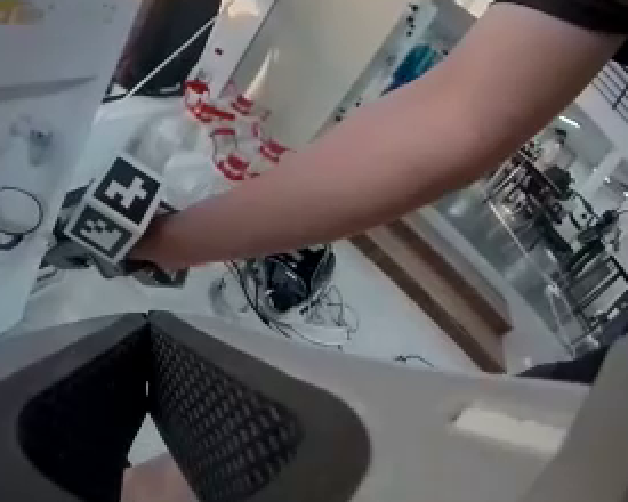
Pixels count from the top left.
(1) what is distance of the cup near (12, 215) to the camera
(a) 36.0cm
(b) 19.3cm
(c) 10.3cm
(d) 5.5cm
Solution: (a)
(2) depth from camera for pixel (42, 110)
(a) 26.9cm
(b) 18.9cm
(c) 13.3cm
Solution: (a)
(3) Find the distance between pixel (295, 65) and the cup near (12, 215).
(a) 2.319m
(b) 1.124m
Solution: (b)
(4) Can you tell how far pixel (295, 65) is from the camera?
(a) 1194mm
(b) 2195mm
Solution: (a)
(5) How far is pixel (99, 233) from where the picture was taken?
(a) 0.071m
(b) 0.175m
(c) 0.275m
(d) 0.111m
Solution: (c)
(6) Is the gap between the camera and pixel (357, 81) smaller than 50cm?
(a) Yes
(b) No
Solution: (b)
